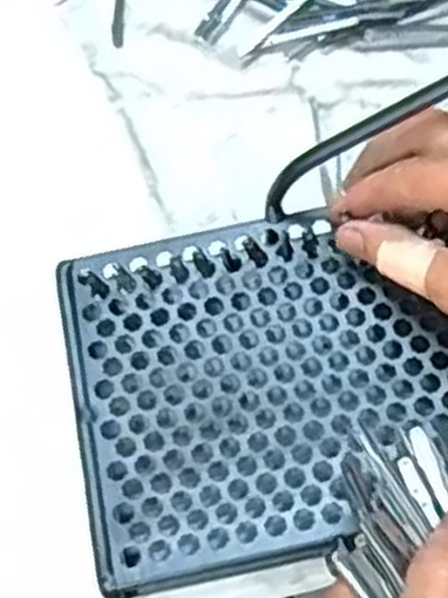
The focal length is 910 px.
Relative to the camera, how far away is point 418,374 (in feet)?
1.230

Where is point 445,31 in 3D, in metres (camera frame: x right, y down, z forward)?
(0.125, -0.151, 0.507)

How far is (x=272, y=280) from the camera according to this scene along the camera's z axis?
0.398m

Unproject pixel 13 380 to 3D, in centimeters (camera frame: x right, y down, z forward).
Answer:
(-10.7, 4.2, 47.4)

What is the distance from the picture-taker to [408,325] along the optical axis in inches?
15.05

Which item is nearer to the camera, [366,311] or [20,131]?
[366,311]

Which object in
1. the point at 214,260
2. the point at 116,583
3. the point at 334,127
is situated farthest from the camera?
the point at 334,127

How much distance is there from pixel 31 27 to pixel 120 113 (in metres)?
0.083

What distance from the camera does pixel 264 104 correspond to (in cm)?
50.8

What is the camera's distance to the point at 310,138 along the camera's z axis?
1.630ft

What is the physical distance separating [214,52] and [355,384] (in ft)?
0.773

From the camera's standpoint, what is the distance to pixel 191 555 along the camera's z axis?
0.362 m

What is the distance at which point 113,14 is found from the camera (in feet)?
1.764

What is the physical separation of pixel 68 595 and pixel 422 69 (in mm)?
332

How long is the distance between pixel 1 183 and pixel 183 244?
14.8 centimetres

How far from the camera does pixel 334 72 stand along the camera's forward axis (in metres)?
0.508

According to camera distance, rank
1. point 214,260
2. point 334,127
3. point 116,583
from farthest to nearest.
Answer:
point 334,127, point 214,260, point 116,583

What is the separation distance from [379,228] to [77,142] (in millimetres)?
207

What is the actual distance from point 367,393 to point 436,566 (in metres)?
0.094

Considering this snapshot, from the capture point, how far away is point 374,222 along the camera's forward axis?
0.368 meters

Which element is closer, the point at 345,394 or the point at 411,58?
the point at 345,394

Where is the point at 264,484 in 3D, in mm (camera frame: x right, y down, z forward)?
(17, 76, 369)

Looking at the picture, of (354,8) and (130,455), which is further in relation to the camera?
(354,8)
